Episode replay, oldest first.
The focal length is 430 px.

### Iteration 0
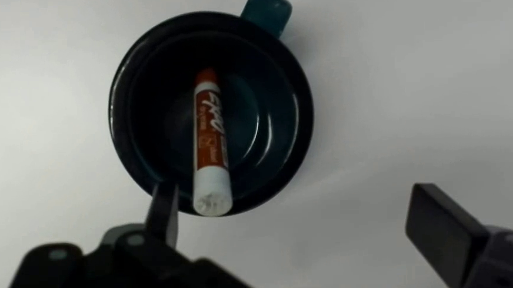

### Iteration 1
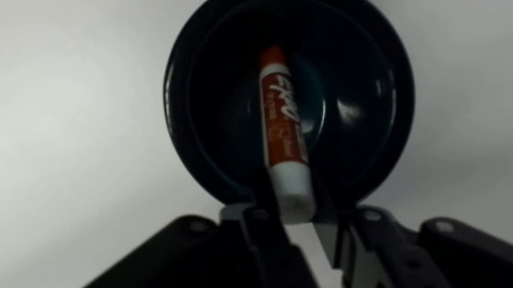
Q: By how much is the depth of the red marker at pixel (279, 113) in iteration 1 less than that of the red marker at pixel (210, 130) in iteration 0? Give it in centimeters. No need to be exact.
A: 4 centimetres
